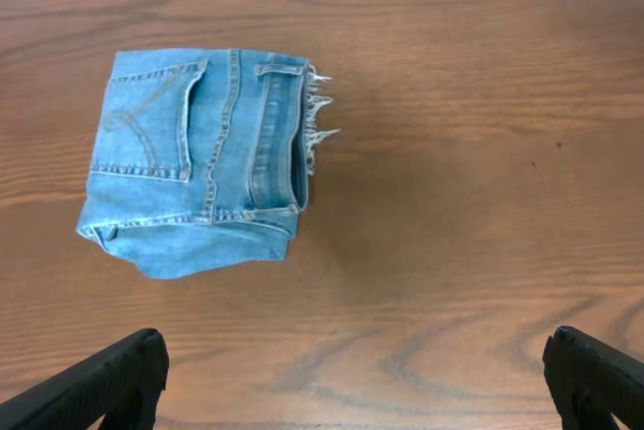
how far forward must the claw go to be level with the jeans at (207, 134)
[centimetres]

about 31.5 cm

Lateral offset direction of the jeans at (207, 134) relative to the TCP: left or right?

left

